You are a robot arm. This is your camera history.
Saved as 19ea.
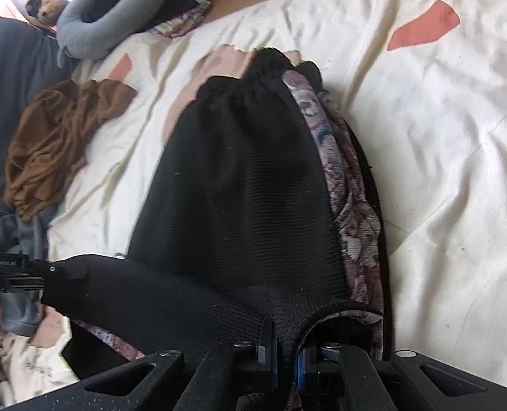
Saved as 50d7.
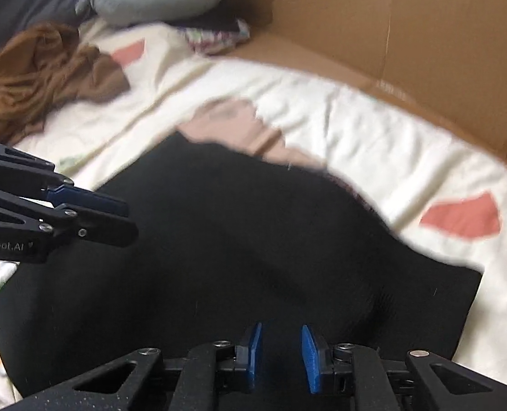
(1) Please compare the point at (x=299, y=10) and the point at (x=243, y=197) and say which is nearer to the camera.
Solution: the point at (x=243, y=197)
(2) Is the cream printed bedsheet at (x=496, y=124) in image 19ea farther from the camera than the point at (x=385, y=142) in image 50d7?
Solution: no
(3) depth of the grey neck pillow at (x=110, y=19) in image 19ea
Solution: roughly 57.0 centimeters
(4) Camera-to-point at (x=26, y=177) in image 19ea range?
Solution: roughly 57.3 centimeters
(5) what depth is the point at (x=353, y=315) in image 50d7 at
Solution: roughly 18.0 centimeters
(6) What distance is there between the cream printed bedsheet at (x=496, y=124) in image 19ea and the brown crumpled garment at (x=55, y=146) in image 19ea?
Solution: roughly 68.0 centimeters
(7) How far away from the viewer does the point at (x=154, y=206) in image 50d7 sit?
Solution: roughly 26.9 centimeters
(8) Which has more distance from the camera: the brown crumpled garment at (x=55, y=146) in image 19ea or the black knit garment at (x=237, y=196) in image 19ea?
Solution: the brown crumpled garment
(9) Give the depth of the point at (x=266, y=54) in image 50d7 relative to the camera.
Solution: roughly 54.9 centimeters
